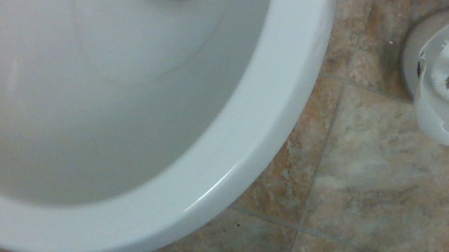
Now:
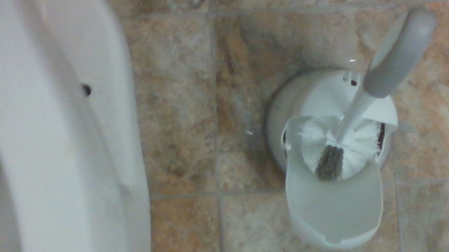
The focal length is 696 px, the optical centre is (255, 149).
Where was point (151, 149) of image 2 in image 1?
hidden
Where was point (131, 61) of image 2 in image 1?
out of view
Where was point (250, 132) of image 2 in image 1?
[390, 42]
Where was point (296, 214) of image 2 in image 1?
[424, 98]
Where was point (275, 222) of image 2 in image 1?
[382, 122]
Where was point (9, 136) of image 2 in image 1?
out of view
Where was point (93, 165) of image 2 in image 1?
out of view
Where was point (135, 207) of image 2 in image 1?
hidden
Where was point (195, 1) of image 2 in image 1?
out of view
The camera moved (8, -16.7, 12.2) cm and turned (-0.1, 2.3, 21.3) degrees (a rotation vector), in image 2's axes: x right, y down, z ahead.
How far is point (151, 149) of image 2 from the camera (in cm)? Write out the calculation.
In image 1: hidden, so can't triangulate
Estimated depth: about 76.8 cm
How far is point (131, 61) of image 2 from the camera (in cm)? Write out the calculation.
In image 1: out of view, so can't triangulate
Estimated depth: about 77.2 cm
